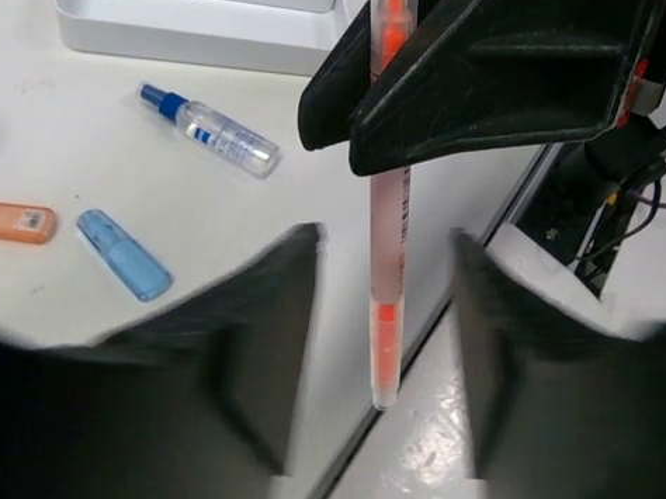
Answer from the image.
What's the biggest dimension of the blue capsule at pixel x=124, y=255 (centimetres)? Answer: Around 8.8 centimetres
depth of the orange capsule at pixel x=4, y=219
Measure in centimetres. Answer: Around 38.8 centimetres
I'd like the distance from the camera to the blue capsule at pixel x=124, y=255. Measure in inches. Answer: Around 16.0 inches
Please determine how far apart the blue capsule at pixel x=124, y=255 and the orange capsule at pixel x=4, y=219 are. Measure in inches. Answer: Around 3.3 inches
